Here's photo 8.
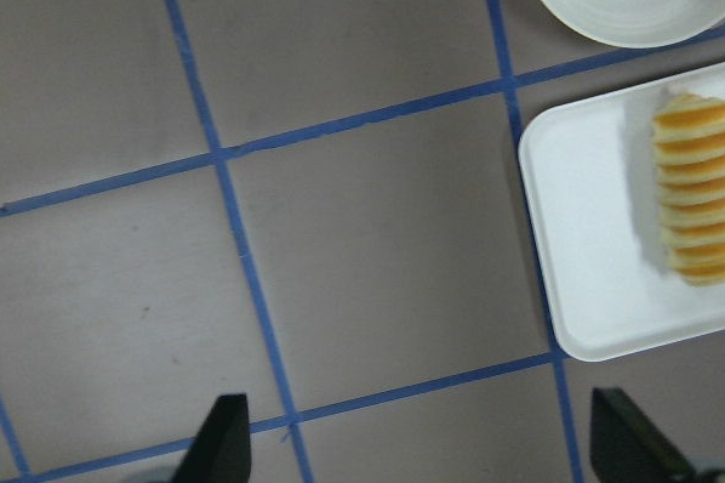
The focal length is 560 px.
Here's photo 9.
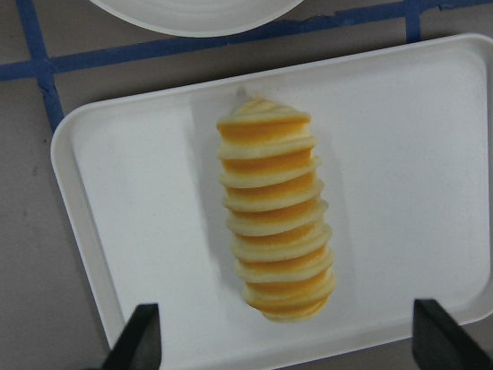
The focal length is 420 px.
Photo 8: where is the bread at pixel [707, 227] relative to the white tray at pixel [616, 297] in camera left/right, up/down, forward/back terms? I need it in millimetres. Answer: 49 millimetres to the right, 63 millimetres up, 51 millimetres back
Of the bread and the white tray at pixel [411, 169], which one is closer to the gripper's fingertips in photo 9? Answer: the bread
